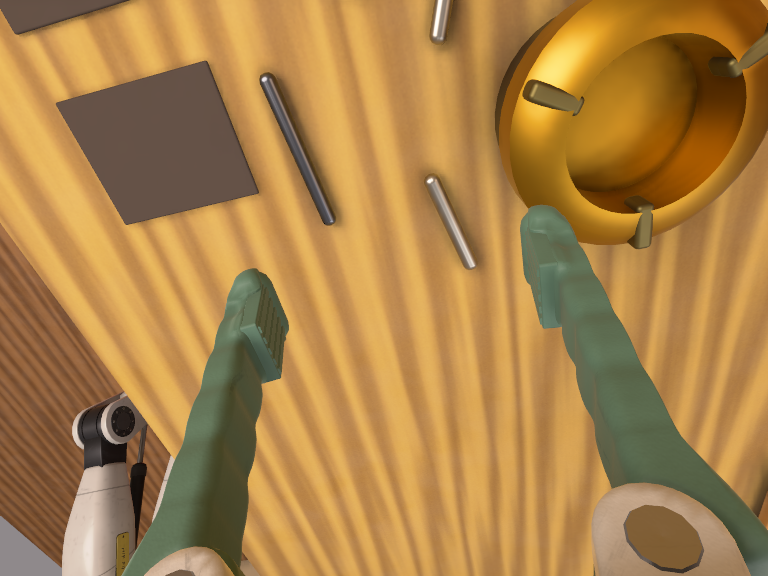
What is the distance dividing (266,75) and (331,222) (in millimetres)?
105

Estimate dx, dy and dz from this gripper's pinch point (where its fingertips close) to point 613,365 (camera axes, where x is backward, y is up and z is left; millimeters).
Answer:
(82, -23, -45)

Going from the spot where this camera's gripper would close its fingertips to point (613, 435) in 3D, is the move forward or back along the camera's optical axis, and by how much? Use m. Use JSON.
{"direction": "back", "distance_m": 0.094}

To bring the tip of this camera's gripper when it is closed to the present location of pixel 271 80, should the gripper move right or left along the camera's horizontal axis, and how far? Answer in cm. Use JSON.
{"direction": "left", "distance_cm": 7.7}

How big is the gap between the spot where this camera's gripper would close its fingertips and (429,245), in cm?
16.9

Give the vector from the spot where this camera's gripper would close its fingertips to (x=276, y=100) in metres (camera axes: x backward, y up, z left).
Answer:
(-0.101, 0.116, 0.075)

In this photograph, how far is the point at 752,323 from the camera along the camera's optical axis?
0.378 m

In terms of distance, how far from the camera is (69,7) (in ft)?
0.848

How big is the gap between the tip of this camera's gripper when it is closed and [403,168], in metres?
0.156

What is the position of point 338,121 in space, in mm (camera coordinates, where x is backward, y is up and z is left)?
(-294, 114, 31)

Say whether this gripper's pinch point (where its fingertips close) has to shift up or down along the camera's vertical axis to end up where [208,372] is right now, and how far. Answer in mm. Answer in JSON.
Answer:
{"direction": "down", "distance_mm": 31}

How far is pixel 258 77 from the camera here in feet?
0.919

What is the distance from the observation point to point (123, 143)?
0.299 metres

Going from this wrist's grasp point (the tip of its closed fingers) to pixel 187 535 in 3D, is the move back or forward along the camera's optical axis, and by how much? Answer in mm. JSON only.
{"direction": "back", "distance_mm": 94}

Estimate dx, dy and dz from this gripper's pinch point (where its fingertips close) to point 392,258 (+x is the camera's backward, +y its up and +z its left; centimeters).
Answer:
(-17.0, 1.8, -0.2)

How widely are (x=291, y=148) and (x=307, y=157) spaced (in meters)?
0.012

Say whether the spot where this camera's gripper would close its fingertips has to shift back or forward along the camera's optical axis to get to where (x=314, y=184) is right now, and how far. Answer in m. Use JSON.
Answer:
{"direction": "forward", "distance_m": 0.129}

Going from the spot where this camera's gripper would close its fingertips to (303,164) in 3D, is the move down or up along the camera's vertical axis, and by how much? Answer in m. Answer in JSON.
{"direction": "up", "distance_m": 0.080}

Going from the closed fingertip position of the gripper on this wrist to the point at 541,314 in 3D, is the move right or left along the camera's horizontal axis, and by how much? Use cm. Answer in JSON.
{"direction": "right", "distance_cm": 4.7}
